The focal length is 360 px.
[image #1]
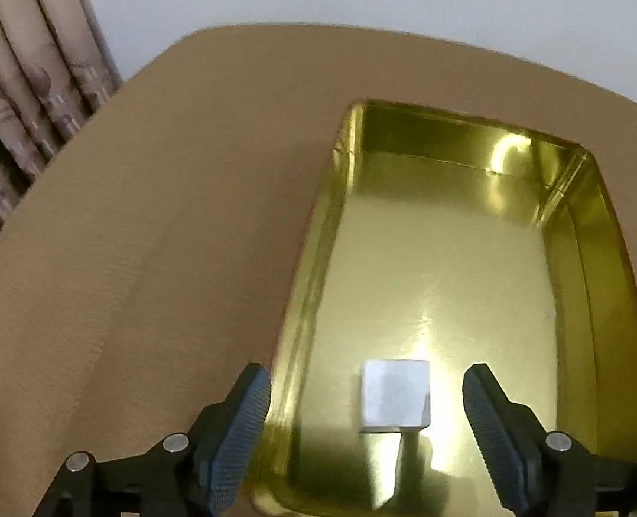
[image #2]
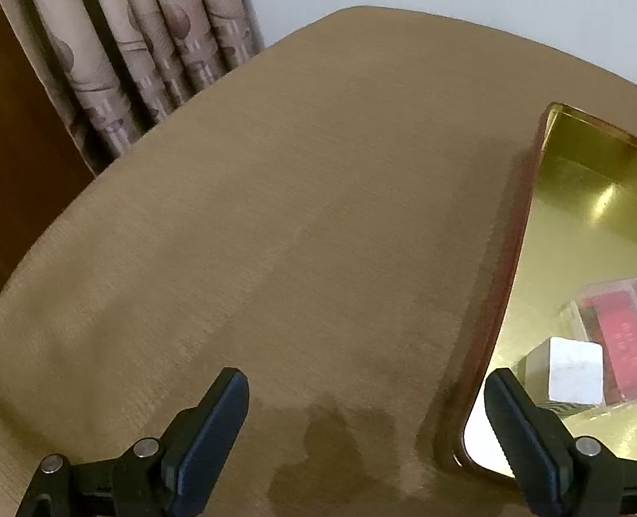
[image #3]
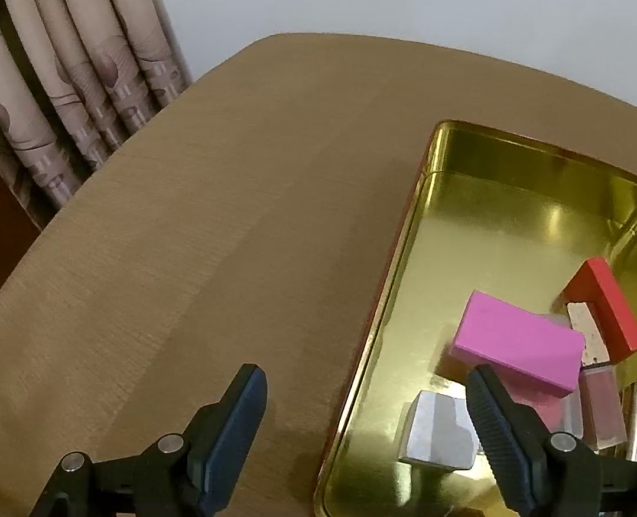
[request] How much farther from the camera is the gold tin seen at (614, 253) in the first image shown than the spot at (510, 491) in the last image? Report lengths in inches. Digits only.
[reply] 3.5
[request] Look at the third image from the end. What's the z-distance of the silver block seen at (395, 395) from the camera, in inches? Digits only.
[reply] 5.2
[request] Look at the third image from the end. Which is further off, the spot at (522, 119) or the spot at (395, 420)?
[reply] spot at (522, 119)
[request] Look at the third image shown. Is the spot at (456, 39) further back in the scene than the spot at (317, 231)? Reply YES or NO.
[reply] YES
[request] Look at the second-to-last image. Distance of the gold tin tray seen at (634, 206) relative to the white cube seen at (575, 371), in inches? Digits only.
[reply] 6.4
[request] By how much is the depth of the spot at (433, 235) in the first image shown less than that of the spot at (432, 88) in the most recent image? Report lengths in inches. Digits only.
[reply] 4.3
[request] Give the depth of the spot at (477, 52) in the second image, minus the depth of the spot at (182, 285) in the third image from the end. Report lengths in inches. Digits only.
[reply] 4.7
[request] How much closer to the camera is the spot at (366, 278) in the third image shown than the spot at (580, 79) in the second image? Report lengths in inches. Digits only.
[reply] 3.2
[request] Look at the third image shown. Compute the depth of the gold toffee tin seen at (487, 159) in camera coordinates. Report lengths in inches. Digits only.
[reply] 8.3
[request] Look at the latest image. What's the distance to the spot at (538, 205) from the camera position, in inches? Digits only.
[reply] 8.3
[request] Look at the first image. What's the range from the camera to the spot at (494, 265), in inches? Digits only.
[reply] 7.6
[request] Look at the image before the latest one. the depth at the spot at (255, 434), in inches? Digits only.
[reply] 6.1
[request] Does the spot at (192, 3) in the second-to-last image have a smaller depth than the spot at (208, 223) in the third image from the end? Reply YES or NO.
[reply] NO
